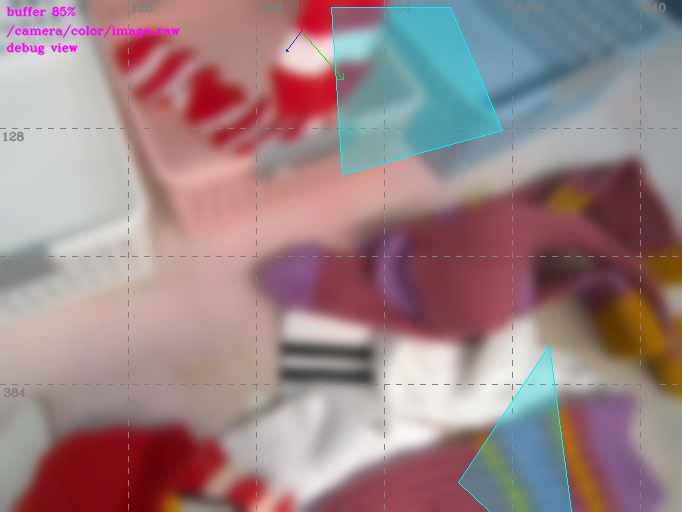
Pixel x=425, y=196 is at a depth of 410 millimeters.
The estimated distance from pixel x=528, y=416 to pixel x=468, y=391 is 42 millimeters.
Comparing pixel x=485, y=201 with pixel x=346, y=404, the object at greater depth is pixel x=485, y=201.
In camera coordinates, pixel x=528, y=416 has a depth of 315 millimeters.
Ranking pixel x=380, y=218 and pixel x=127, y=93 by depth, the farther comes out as pixel x=380, y=218.
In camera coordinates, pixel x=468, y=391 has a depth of 315 millimeters.
